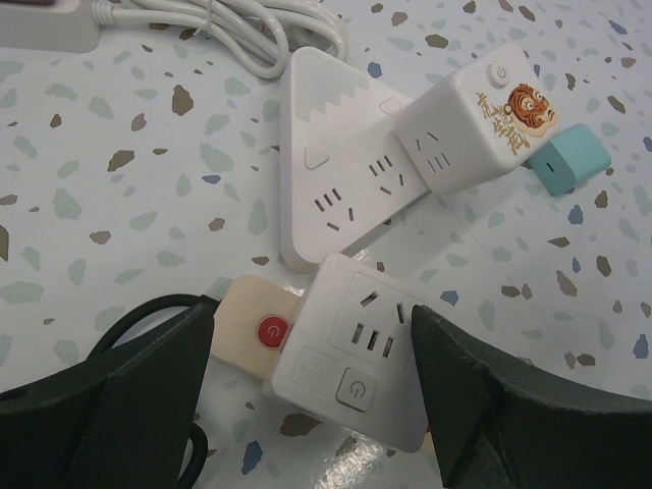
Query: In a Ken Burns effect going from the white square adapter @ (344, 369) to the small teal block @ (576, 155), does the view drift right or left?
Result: Right.
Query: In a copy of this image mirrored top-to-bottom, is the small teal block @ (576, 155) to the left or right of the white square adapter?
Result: Right.
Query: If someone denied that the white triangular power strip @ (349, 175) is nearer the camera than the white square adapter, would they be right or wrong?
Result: Right.
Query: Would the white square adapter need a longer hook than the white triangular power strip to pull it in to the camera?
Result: No.
